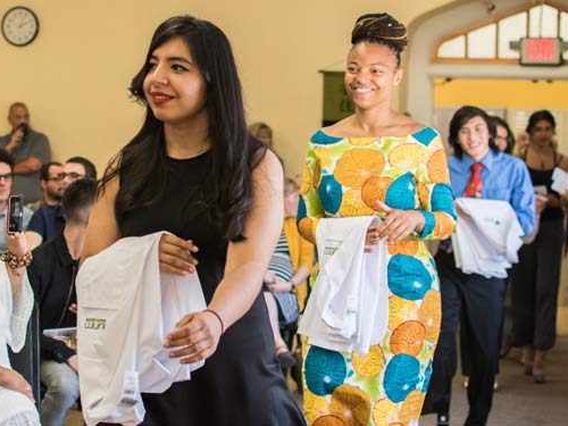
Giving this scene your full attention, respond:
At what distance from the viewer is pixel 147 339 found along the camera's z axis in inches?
87.5

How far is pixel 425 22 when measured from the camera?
1003 centimetres

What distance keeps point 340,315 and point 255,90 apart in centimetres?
638

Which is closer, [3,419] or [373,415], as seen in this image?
[3,419]

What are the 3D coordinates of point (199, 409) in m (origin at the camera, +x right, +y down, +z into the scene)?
(-0.16, 0.37, 2.31)

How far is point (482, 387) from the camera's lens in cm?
537

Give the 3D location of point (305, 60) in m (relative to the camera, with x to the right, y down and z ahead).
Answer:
(0.17, -1.24, 9.94)

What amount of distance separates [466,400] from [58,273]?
3017mm

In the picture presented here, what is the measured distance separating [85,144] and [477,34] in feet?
11.1

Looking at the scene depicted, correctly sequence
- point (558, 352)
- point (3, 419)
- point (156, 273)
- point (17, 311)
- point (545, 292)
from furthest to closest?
point (558, 352) → point (545, 292) → point (17, 311) → point (3, 419) → point (156, 273)

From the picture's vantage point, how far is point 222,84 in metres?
2.35

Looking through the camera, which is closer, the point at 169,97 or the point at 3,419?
the point at 169,97

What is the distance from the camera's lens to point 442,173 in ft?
12.8

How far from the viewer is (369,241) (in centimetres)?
377

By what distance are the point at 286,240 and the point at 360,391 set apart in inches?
115

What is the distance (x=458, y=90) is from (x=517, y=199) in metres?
8.44

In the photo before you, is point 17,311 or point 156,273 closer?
point 156,273

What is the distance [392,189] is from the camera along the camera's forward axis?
3858 mm

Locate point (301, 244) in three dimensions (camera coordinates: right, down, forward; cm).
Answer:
(10, 18, 688)

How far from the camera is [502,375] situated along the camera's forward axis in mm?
8027

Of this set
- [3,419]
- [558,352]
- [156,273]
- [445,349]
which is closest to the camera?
[156,273]

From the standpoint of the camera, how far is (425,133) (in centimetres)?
388

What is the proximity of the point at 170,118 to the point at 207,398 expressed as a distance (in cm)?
54
